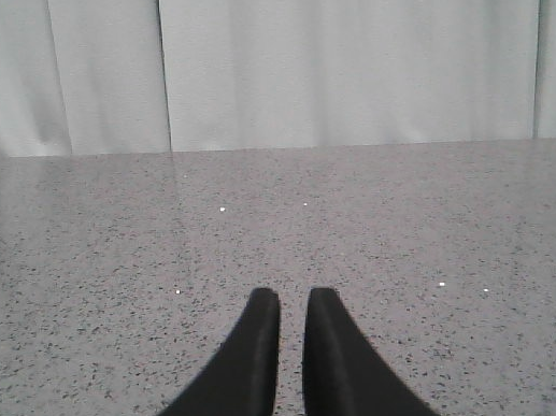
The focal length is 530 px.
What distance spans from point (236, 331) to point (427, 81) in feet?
1.88

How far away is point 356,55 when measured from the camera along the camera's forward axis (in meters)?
0.61

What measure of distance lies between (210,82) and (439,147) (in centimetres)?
27.3

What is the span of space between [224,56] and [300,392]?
429 mm

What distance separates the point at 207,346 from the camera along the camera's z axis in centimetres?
28.5

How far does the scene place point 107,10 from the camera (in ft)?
1.88

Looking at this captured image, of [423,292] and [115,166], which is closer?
[423,292]

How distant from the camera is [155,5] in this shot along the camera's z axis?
0.58 m

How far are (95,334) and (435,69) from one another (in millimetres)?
472

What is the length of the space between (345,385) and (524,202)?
415 millimetres

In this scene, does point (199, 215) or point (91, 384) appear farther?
point (199, 215)

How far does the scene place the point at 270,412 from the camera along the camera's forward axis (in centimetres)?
7.3

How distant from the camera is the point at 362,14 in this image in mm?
595

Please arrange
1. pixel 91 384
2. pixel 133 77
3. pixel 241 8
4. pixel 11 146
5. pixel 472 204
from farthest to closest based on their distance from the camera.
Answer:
1. pixel 11 146
2. pixel 133 77
3. pixel 241 8
4. pixel 472 204
5. pixel 91 384

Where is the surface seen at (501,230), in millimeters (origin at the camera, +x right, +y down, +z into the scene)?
(167, 17, 395)

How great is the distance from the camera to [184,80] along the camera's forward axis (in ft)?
1.98

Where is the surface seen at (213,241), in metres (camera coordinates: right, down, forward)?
(-0.048, 0.025, 0.402)

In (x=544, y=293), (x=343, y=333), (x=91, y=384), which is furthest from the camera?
(x=544, y=293)

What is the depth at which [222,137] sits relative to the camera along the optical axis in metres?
0.63

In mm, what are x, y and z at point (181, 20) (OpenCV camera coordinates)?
(-106, -205, 576)

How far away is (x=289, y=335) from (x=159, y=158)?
373 millimetres

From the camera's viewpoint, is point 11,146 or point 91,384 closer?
point 91,384

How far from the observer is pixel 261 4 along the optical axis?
57.0 centimetres
